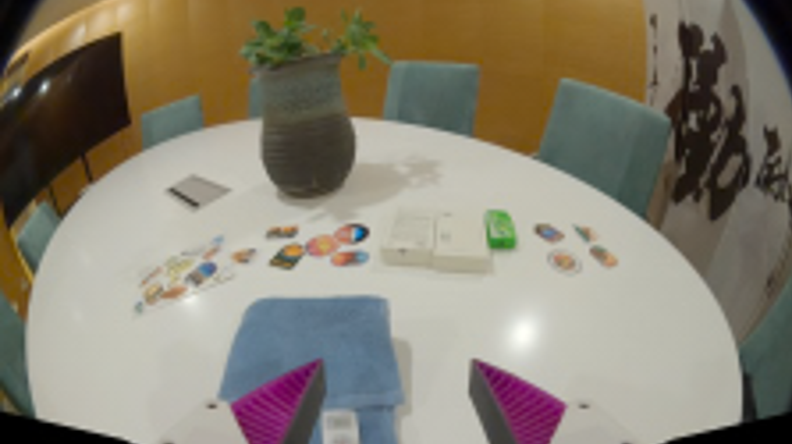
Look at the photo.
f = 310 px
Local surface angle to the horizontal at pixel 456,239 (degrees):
1 degree
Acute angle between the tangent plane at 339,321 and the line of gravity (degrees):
73 degrees
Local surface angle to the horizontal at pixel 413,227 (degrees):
1 degree
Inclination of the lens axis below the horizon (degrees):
32 degrees
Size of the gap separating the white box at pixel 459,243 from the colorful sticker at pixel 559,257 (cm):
10.6 cm
